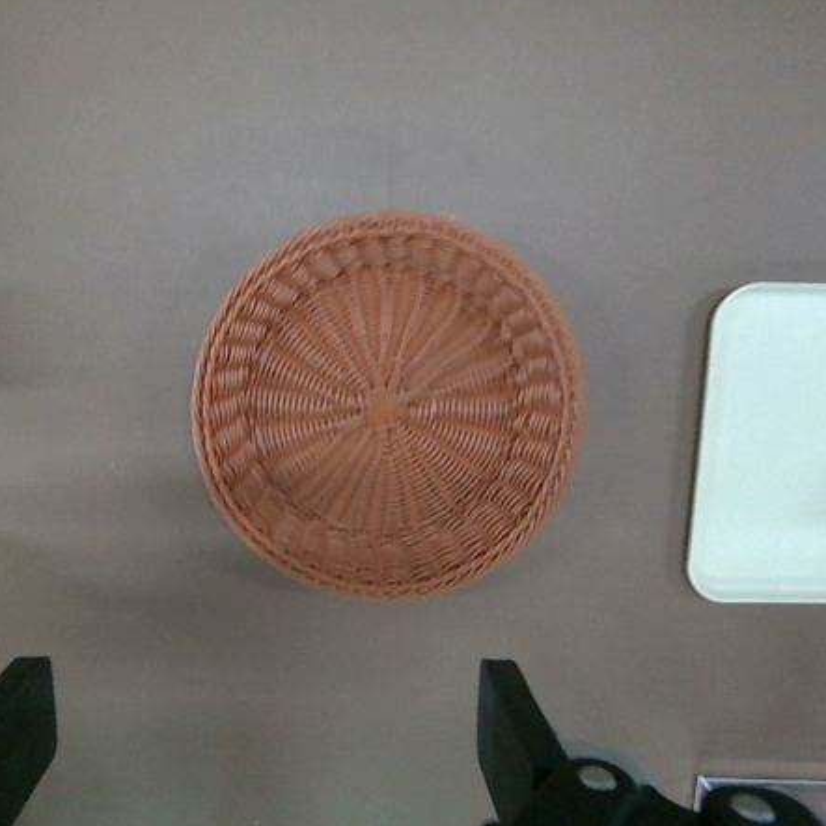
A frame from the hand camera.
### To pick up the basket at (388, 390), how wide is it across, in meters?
0.290 m

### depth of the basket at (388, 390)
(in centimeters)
58.2 cm

